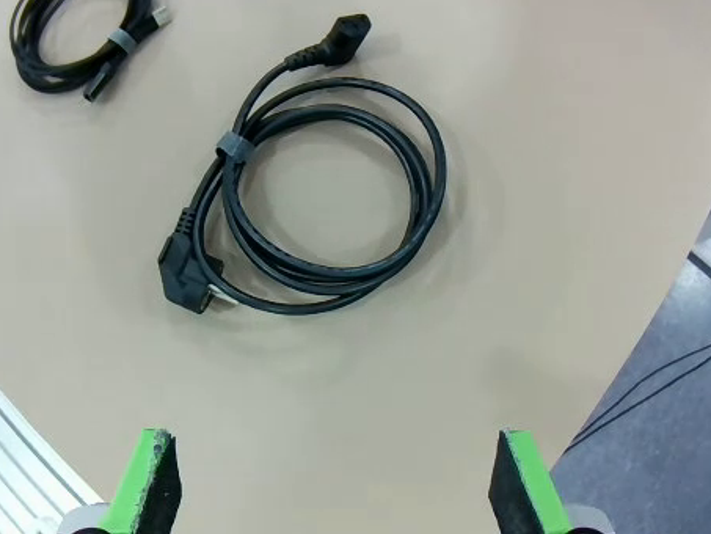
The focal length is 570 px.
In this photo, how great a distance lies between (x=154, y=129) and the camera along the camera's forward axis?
0.39 m

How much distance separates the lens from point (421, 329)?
0.34 m

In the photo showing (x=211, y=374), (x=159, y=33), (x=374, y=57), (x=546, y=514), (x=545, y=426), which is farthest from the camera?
(x=159, y=33)

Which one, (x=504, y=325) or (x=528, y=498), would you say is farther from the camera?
(x=504, y=325)

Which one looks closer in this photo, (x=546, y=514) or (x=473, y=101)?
(x=546, y=514)

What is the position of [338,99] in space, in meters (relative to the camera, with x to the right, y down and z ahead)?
(-0.011, -0.113, 0.373)

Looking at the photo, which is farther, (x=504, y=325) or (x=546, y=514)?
(x=504, y=325)

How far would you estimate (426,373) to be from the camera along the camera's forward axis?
337mm

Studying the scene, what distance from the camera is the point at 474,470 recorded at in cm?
32.3

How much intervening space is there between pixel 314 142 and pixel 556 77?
0.17 meters

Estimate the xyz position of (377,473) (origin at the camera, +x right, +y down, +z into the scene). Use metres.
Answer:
(0.014, 0.125, 0.329)

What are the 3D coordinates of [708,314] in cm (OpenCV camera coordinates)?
(84.2, 10.2, 116.2)

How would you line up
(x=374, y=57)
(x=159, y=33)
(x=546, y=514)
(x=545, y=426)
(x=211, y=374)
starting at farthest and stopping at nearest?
1. (x=159, y=33)
2. (x=374, y=57)
3. (x=211, y=374)
4. (x=545, y=426)
5. (x=546, y=514)

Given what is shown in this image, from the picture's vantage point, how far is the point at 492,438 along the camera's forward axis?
0.33 metres

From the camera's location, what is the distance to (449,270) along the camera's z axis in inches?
13.60

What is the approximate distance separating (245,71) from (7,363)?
0.932ft

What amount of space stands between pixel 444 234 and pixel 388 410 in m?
0.11

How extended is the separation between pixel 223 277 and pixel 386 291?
100 millimetres

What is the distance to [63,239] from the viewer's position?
0.38 metres

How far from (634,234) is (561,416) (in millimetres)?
125

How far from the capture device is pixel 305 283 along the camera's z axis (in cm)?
33.8

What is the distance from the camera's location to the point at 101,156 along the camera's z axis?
15.27 inches

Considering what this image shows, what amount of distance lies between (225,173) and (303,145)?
0.187ft
